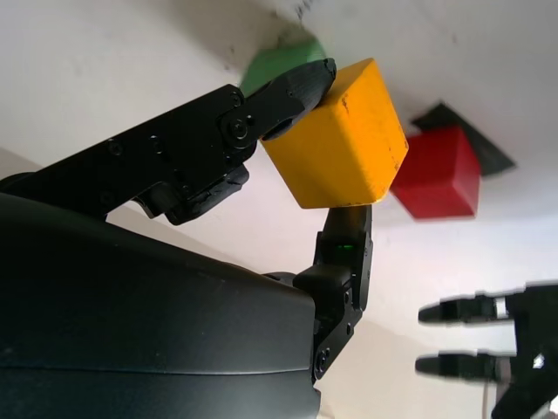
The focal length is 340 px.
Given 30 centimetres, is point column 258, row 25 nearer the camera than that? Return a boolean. True
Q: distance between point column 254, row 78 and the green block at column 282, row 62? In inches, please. Roughly 0.8 inches
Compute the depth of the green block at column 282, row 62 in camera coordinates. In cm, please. Roughly 20.9 centimetres
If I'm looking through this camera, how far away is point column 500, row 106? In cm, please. Roughly 20.9 centimetres
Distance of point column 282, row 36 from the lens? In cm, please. Roughly 21.4 centimetres
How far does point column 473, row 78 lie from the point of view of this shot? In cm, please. Roughly 19.7 centimetres
